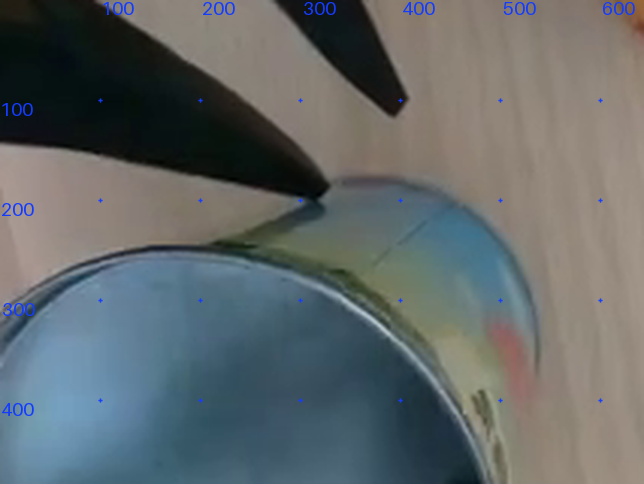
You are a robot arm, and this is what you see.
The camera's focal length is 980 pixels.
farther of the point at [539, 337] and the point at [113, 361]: The point at [539, 337].
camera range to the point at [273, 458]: 12 cm.
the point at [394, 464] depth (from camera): 12 cm.
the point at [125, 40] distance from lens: 14 cm.
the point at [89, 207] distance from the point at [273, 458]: 17 cm.
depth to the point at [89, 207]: 27 cm.
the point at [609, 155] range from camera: 21 cm.
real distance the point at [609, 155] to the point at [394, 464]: 12 cm.
